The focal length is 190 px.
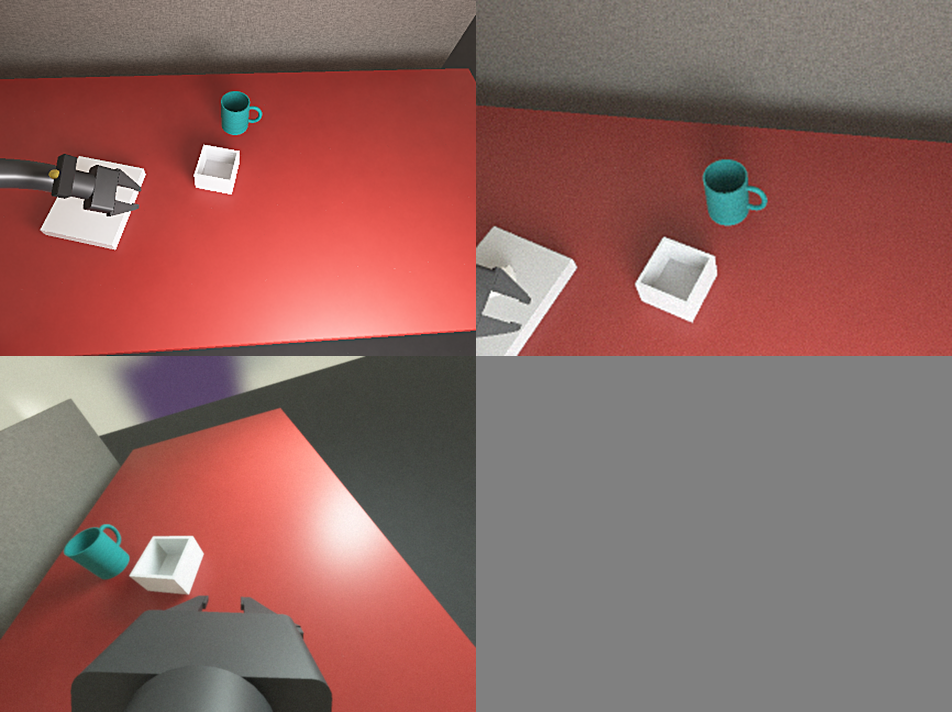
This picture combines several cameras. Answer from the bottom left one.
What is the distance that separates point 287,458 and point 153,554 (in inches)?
19.45

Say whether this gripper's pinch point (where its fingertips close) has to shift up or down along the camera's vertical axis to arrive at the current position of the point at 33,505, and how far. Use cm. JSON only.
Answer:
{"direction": "up", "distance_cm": 14.9}

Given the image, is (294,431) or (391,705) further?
(294,431)

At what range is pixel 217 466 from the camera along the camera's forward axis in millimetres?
692

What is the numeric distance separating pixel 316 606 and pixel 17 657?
557 mm

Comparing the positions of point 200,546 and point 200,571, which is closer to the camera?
point 200,571

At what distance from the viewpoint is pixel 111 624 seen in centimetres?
36.7

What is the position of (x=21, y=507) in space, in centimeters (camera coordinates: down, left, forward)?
(-8.4, 67.1, 59.6)

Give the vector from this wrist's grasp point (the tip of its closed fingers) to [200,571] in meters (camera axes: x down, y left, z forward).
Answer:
(0.023, 0.067, 0.237)

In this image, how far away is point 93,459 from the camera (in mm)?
921

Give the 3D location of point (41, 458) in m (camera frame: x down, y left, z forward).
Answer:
(-0.272, 0.701, 0.686)

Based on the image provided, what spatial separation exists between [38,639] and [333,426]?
8.455 feet

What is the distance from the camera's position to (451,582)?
33.02 inches

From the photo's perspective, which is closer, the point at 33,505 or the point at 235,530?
the point at 235,530

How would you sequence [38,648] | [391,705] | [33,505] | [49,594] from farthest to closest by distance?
[33,505]
[49,594]
[38,648]
[391,705]

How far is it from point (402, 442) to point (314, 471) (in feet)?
5.38

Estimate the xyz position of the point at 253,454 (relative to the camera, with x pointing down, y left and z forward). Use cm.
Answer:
(-28.3, -5.4, 68.8)

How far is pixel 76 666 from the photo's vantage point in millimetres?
328

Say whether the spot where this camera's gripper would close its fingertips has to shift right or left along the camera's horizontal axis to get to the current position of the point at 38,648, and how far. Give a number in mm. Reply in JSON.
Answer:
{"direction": "left", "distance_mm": 370}

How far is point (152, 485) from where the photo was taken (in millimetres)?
709

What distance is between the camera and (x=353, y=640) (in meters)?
0.27

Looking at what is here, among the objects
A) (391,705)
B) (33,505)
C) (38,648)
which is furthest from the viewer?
(33,505)

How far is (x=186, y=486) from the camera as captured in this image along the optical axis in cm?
64.9

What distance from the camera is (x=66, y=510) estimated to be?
0.74m

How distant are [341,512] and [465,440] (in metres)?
1.88

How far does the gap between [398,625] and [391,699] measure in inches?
3.57

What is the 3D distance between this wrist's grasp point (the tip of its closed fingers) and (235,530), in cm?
30.1
